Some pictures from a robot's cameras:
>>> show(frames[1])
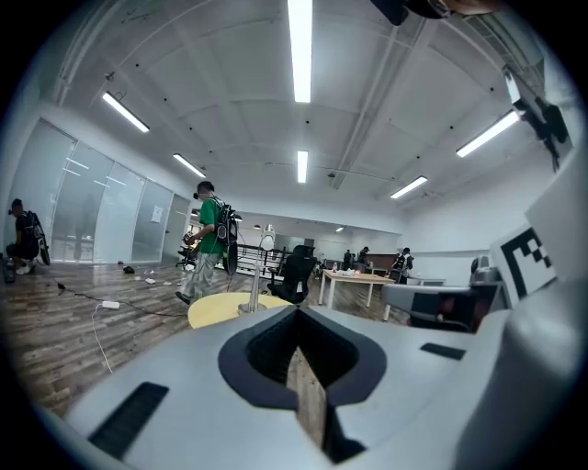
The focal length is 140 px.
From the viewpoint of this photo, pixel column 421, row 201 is 12.0 ft away.
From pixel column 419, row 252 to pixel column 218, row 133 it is 22.8 ft.
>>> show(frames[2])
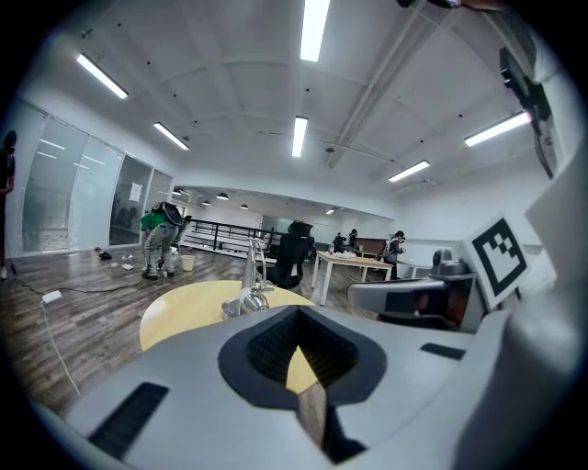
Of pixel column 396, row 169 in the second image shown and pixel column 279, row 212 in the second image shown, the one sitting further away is pixel column 279, row 212 in the second image shown.
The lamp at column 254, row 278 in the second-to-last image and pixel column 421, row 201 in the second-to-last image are 18.0 ft apart.
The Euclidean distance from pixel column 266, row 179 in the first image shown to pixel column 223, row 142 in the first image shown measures 6.2 ft.
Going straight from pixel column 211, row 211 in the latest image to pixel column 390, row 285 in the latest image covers 21.8 ft.
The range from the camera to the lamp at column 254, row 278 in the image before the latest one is 2.2 ft.
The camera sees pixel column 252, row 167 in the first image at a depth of 14.2 ft.
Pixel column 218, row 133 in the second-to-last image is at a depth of 9.4 ft.
